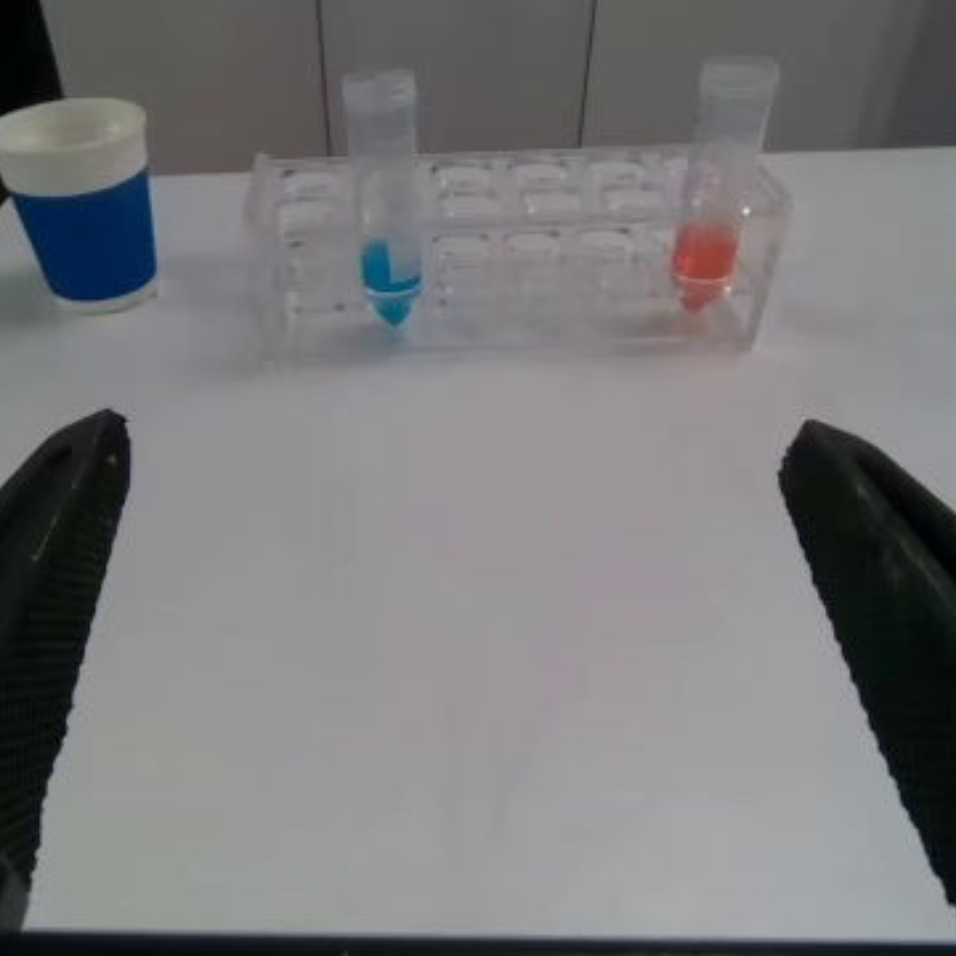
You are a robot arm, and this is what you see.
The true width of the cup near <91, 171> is 0.06 m.
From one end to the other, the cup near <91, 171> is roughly 0.11 m.
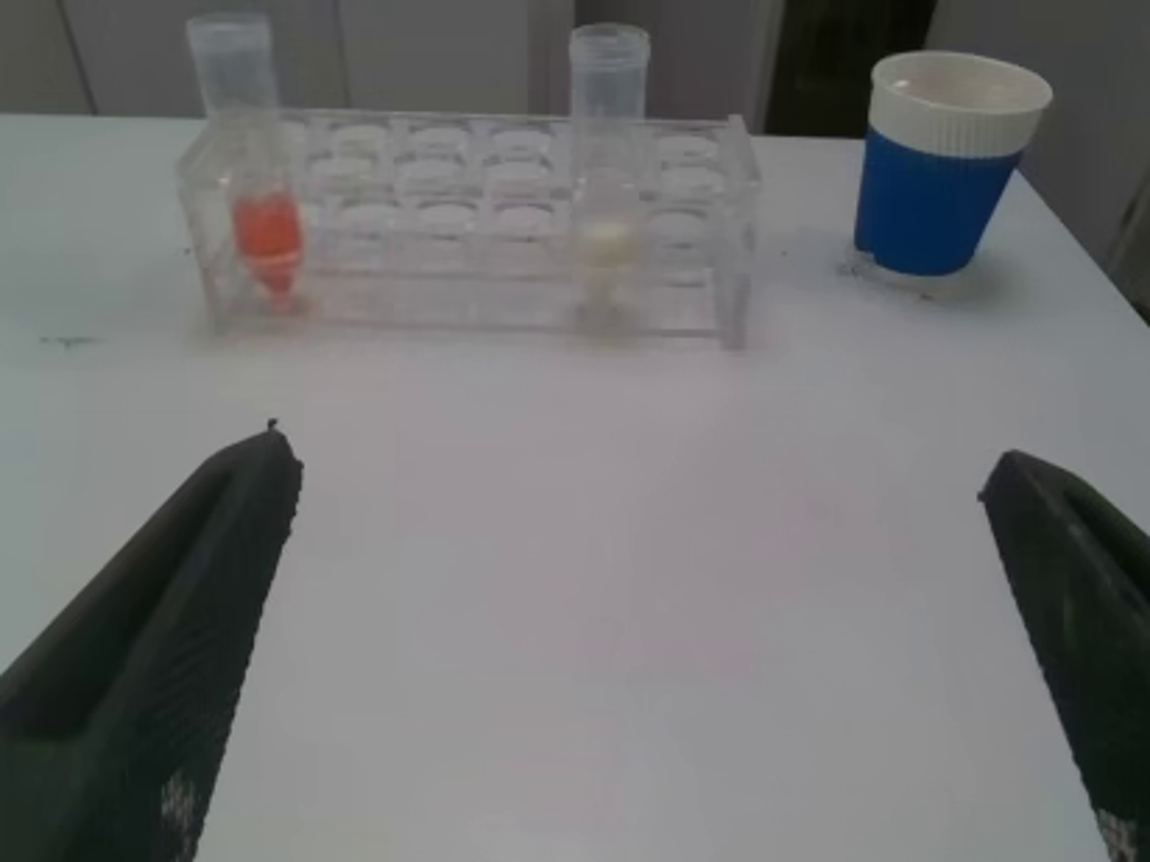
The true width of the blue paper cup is 0.06 m.
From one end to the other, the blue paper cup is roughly 0.10 m.
